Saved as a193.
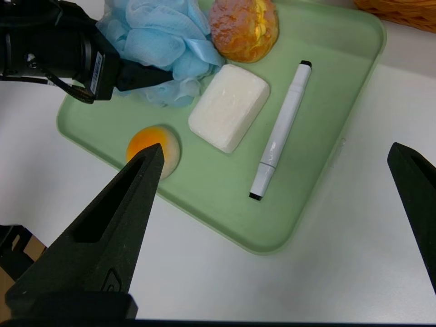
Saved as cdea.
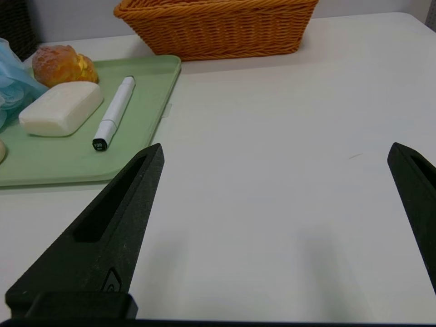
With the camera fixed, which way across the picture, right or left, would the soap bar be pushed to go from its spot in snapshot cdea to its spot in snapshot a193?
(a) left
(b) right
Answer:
b
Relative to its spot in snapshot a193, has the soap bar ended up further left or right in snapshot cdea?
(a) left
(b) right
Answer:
a
